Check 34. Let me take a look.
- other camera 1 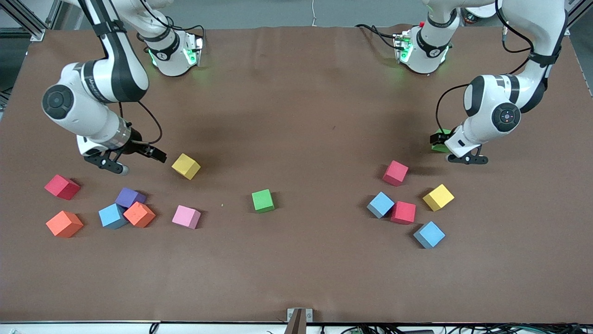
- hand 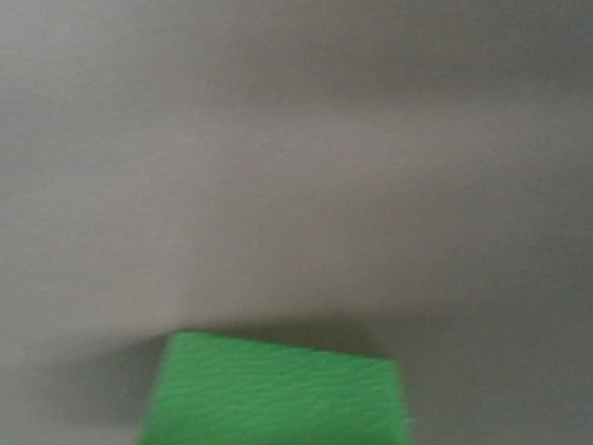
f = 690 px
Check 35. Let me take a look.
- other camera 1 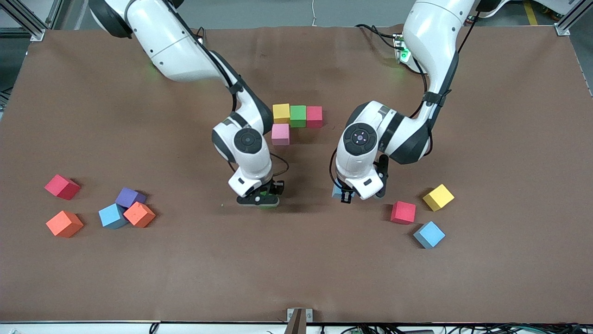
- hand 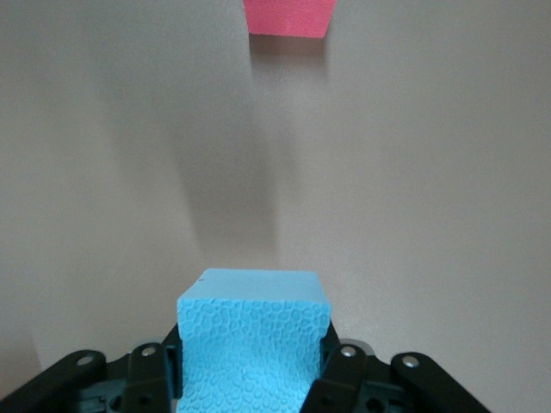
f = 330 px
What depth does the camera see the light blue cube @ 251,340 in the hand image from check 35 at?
I'd say 12.1 cm.

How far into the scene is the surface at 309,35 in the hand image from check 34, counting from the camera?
The depth is 15.7 cm.

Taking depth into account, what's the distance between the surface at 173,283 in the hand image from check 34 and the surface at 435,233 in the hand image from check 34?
~6.8 cm

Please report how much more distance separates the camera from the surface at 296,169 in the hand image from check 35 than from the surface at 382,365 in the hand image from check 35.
Around 15.6 cm deeper.

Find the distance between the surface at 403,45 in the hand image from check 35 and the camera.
26.2 cm from the camera.

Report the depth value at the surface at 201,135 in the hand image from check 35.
27.0 cm from the camera.

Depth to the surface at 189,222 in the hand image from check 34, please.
17.3 cm or so.

